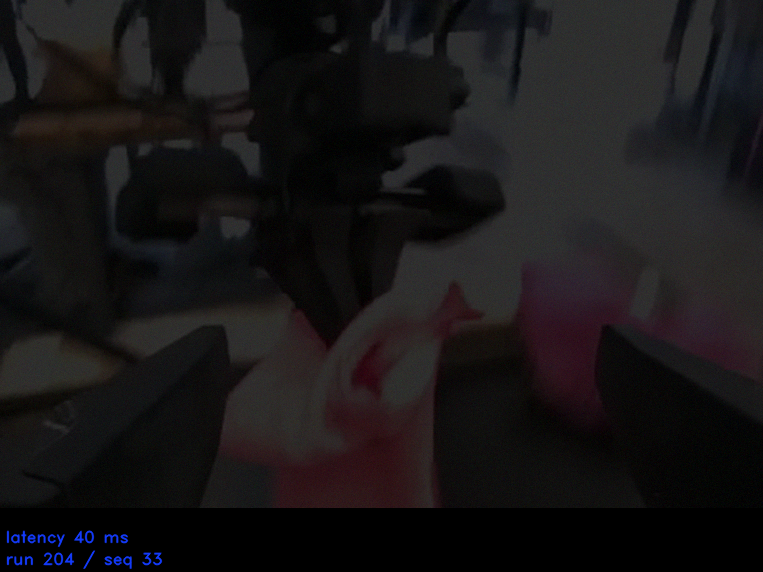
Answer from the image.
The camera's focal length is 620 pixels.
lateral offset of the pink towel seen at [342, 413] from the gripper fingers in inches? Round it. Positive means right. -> -1
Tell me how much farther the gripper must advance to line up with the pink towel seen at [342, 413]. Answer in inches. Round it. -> 5
